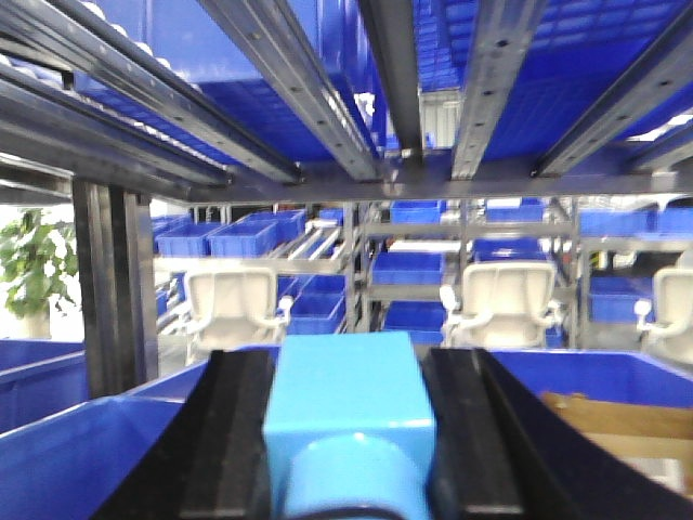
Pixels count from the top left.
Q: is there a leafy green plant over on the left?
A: yes, there's a leafy green plant at the left side.
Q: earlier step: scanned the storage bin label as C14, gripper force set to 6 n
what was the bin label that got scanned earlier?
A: the scanned bin label was C14.
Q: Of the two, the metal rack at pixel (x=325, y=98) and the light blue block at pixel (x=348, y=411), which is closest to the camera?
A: the light blue block
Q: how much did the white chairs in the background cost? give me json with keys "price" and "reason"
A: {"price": null, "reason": "can't tell the cost of the chairs from a photo"}
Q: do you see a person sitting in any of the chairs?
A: no, nobody's sitting there.
